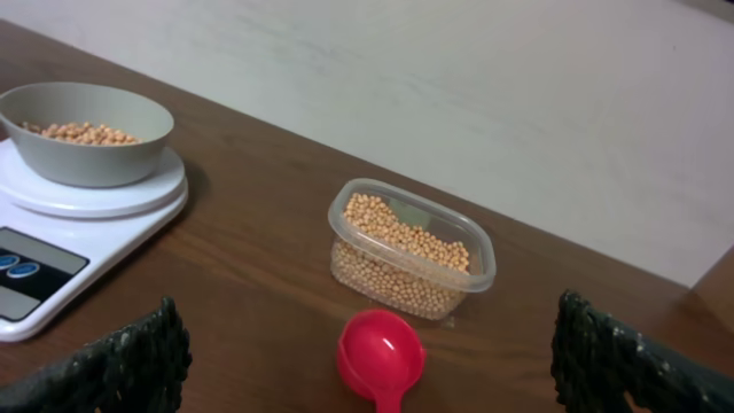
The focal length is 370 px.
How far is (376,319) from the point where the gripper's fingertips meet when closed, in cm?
20.7

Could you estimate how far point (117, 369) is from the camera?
0.236ft

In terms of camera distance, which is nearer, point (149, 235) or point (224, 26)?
point (149, 235)

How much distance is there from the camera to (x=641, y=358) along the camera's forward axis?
6.4 centimetres

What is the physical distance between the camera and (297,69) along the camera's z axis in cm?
57.9

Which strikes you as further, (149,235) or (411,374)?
(149,235)

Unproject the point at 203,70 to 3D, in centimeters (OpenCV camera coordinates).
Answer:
(-25.9, -21.7, 60.0)

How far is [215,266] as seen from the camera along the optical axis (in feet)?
1.077

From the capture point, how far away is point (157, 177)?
343mm

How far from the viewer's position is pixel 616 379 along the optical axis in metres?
0.067

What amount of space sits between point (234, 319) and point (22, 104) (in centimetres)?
24.9

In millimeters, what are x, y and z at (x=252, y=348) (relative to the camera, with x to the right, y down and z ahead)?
(-81, 106, 273)

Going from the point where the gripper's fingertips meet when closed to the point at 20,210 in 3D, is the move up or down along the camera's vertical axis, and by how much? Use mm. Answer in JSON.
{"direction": "up", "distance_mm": 30}

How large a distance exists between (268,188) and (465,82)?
0.327 meters

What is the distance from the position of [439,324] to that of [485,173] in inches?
13.09

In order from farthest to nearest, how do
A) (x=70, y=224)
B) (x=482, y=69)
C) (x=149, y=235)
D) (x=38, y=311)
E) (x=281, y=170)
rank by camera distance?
(x=482, y=69) → (x=281, y=170) → (x=149, y=235) → (x=70, y=224) → (x=38, y=311)

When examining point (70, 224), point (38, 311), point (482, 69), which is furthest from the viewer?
point (482, 69)

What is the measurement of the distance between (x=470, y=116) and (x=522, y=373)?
1.234 feet

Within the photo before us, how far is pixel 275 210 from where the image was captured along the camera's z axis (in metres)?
0.427

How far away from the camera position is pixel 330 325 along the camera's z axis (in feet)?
1.028

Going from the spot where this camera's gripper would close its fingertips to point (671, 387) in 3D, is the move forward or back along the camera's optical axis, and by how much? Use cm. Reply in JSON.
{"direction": "back", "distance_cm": 3.7}

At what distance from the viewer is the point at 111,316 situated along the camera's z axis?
0.260 meters

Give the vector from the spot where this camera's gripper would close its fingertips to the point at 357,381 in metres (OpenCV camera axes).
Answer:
(-0.004, 0.084, 0.155)

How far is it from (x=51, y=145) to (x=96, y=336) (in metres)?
0.137

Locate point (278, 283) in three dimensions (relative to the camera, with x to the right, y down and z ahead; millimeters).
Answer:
(-76, 71, 334)

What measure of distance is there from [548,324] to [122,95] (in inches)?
19.72

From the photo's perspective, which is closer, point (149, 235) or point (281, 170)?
point (149, 235)
